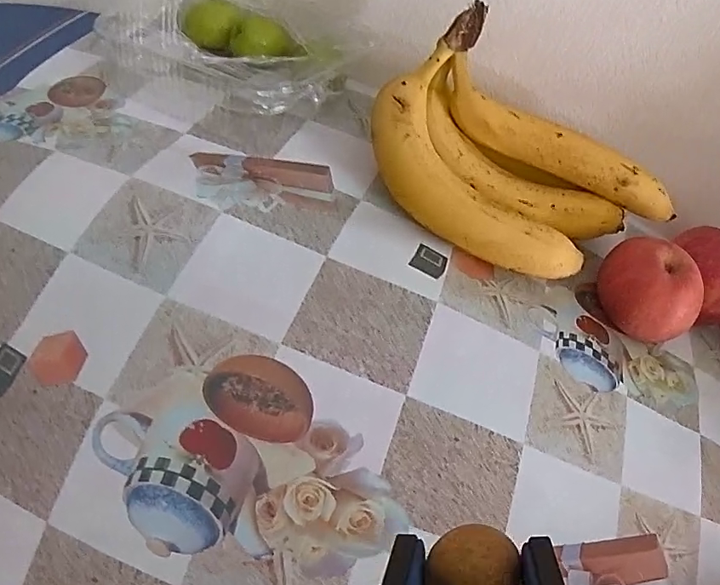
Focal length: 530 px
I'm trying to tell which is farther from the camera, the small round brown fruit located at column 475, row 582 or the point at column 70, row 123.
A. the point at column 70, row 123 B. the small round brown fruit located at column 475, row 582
A
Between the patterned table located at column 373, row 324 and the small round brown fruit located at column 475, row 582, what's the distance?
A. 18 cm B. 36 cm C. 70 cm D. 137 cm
A
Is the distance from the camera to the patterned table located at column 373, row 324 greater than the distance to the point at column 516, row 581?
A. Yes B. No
A
